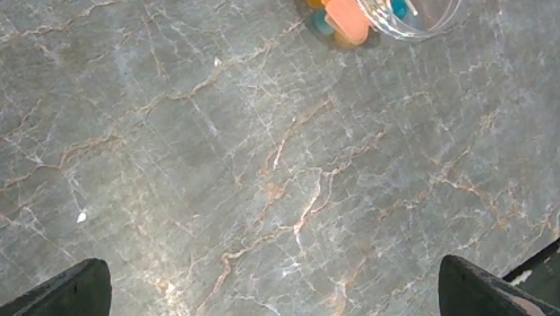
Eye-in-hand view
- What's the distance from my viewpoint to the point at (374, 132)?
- About 14.3 inches
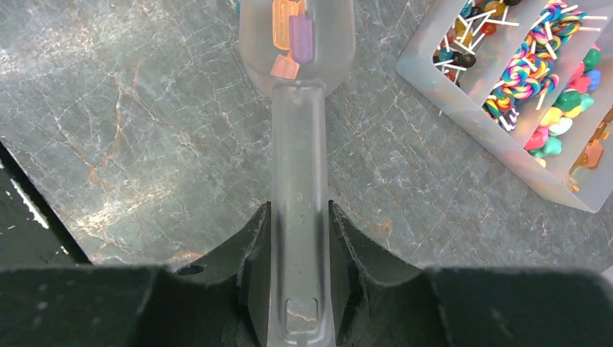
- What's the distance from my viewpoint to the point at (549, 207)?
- About 16.3 inches
